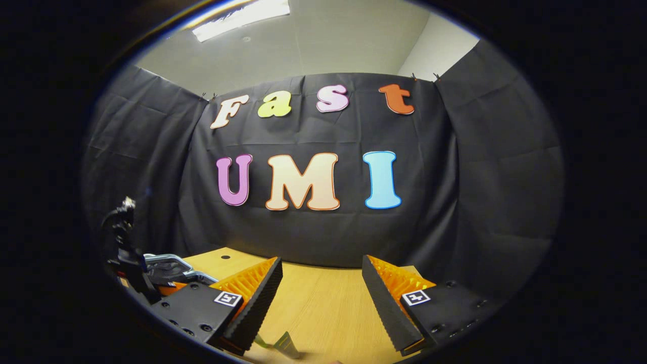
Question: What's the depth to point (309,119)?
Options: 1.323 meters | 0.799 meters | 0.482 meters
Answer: 0.799 meters

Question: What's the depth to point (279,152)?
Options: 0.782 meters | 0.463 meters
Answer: 0.782 meters

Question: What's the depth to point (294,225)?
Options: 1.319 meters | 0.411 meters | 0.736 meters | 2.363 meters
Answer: 0.736 meters

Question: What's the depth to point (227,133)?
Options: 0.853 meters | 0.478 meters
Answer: 0.853 meters

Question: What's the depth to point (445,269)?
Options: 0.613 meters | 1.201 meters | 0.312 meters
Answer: 0.613 meters

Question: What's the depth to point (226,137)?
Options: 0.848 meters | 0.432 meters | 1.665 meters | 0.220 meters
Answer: 0.848 meters

